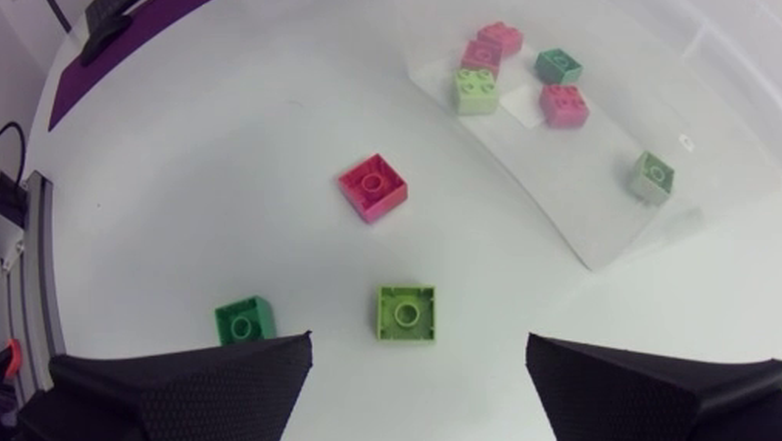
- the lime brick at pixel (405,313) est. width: 3 centimeters
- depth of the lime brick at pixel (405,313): 19 centimeters
